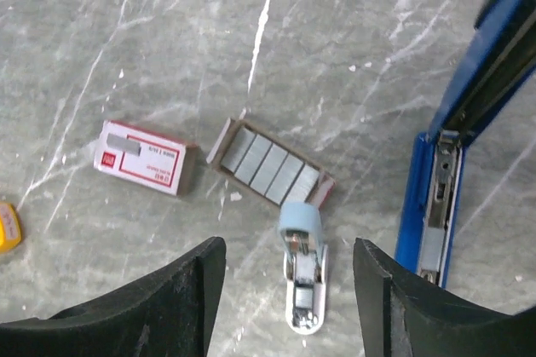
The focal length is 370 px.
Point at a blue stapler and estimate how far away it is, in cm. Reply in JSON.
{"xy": [522, 25], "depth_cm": 11.9}
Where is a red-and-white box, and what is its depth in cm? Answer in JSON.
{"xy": [143, 157], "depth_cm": 26.4}
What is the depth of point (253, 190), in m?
0.265
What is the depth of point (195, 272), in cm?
11.7
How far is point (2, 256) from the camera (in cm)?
30.7
